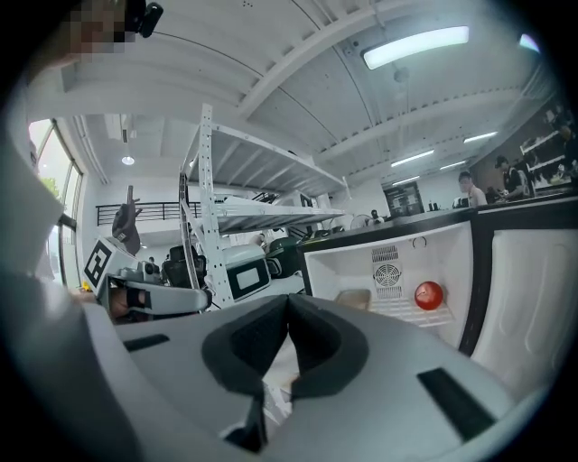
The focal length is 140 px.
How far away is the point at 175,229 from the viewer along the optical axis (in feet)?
13.608

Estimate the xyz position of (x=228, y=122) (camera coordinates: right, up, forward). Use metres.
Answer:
(-0.660, 1.158, 1.185)

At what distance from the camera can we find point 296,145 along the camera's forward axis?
2.085 metres

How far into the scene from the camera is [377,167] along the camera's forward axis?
3.503 m

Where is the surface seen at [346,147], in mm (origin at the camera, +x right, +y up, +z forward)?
(1128, 1599, 2334)

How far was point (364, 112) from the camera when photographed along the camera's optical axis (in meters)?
1.564

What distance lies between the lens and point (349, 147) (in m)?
2.291

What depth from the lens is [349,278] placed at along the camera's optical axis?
1.577 ft

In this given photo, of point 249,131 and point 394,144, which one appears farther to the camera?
point 394,144

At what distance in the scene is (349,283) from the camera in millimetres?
480

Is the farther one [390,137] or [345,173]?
[345,173]

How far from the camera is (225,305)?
407 millimetres

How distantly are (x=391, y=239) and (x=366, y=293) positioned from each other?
262 mm

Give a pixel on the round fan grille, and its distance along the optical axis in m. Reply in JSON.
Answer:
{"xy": [386, 273], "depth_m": 0.391}

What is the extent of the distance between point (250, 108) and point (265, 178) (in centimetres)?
85.5

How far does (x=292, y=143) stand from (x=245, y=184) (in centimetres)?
131.0

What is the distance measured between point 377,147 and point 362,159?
0.553m

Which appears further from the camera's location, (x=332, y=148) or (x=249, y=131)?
(x=332, y=148)
